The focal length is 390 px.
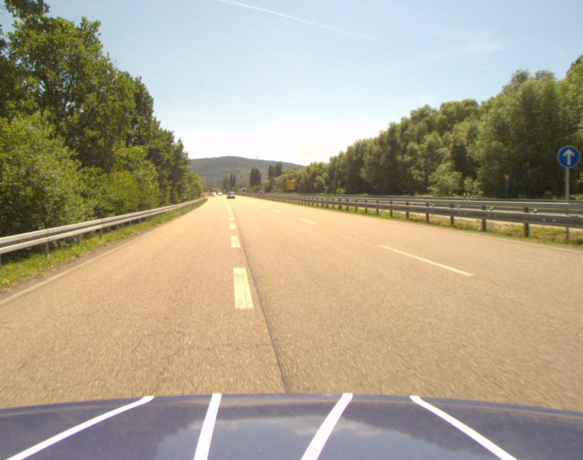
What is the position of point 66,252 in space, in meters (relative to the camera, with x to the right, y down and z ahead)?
(-7.09, 0.75, 11.04)

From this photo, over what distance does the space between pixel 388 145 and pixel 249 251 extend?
6268 centimetres

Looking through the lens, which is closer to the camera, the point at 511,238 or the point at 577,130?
the point at 511,238

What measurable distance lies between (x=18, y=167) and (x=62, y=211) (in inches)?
72.9

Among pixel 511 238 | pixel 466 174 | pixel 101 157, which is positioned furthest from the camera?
pixel 466 174

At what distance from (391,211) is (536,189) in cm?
2746

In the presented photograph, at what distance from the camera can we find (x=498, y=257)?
998cm

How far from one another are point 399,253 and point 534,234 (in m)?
6.23

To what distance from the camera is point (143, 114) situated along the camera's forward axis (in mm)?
32592

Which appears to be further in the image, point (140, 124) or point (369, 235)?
point (140, 124)

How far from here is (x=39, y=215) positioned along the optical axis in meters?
10.5

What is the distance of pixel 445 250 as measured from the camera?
1119 cm

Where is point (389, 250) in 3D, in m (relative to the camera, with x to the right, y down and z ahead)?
(2.41, 0.51, 10.95)

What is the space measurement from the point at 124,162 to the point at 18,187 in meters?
13.5

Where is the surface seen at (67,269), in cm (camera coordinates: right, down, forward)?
(-517, 93, 810)

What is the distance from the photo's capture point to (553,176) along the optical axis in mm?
47858

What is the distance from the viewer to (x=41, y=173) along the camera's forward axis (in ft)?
31.0

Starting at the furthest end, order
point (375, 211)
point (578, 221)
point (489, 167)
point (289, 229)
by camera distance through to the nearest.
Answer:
point (489, 167) > point (375, 211) > point (289, 229) > point (578, 221)

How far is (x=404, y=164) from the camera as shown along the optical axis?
6073 cm

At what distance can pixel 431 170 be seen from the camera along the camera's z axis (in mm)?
58183

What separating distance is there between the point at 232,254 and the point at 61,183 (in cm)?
546

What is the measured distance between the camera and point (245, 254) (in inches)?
400

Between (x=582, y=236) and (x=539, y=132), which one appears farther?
(x=539, y=132)
